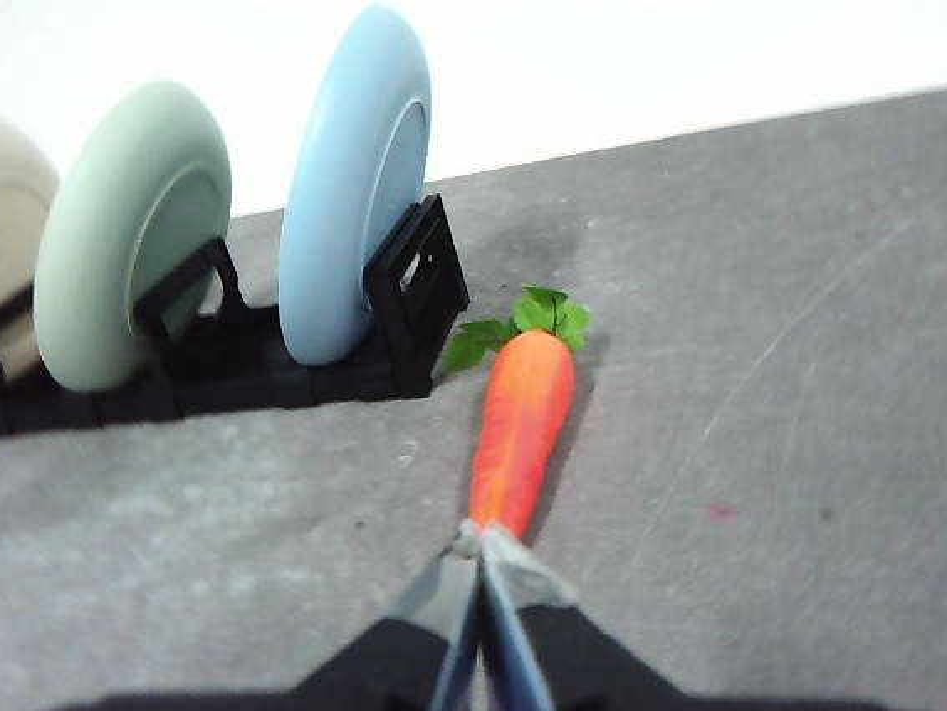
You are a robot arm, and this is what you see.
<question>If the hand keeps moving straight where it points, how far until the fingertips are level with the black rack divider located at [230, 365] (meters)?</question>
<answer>about 0.355 meters</answer>
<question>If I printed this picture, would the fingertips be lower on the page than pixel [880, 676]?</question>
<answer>no</answer>
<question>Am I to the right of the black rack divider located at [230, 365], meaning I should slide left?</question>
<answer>yes</answer>
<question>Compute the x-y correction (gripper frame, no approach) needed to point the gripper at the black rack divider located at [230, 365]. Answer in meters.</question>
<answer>0.163 meters left, 0.085 meters down</answer>
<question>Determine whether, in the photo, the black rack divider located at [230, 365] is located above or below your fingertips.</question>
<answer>above</answer>
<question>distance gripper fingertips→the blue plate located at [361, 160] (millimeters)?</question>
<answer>about 259 millimeters</answer>
